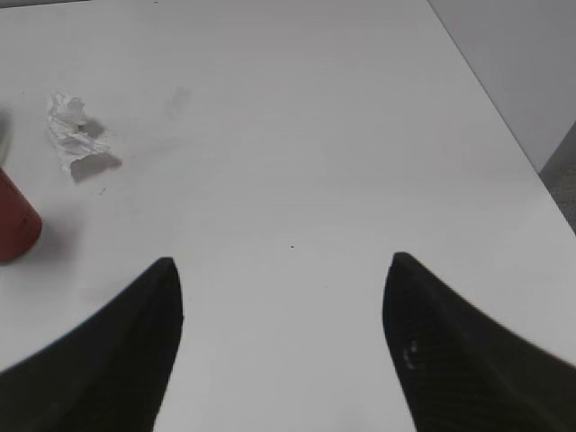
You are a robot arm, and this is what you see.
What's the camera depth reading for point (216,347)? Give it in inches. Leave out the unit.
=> 13
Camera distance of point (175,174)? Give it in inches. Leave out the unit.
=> 17
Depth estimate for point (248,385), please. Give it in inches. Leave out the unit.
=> 12
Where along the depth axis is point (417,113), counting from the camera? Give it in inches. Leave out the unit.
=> 18
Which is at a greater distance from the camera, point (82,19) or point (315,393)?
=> point (82,19)
